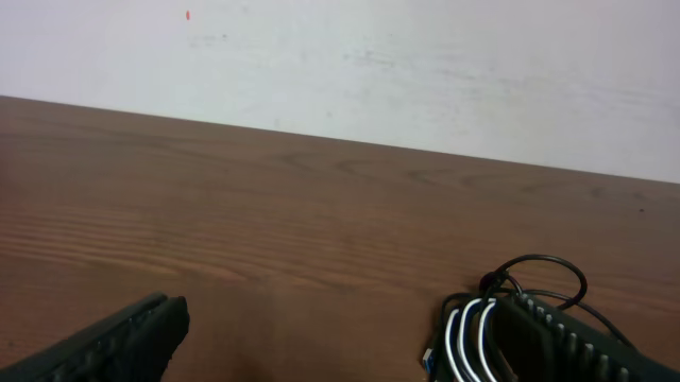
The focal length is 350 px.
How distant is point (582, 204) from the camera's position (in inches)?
21.15

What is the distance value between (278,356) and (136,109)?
508 mm

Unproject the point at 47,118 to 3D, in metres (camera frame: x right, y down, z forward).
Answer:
(-0.456, -0.113, 0.527)

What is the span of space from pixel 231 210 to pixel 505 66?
0.476m

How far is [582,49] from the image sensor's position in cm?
54.3

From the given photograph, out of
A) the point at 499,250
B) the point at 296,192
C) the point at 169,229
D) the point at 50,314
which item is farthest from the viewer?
the point at 296,192

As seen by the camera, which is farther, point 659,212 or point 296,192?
point 659,212

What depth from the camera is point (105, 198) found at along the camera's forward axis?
0.383 meters

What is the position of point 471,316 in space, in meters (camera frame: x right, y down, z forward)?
(0.107, 0.104, 0.285)

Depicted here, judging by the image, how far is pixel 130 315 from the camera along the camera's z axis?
3.01 inches

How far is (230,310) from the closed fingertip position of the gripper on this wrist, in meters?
0.220

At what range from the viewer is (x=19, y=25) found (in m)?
0.510

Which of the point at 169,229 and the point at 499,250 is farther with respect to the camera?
the point at 499,250

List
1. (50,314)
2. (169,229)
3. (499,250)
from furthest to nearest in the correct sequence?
(499,250) → (169,229) → (50,314)

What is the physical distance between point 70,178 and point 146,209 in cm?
11.5

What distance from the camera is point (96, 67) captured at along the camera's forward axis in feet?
1.774

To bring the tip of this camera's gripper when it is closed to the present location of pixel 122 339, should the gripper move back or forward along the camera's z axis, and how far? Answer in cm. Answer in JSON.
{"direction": "back", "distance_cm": 2.3}

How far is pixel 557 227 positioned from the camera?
468mm

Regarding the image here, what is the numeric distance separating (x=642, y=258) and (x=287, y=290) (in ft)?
1.473

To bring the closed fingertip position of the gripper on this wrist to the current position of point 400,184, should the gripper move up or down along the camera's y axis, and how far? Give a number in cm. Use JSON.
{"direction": "up", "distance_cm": 4.5}

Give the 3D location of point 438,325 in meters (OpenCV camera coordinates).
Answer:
(0.083, 0.116, 0.297)

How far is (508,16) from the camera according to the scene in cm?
51.6

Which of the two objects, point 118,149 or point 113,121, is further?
point 113,121

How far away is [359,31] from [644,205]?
54.6 centimetres

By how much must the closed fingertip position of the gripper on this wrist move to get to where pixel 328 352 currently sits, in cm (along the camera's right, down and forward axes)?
(-1.0, 9.0, 16.9)

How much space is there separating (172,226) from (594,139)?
0.704 meters

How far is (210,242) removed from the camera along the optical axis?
1.141ft
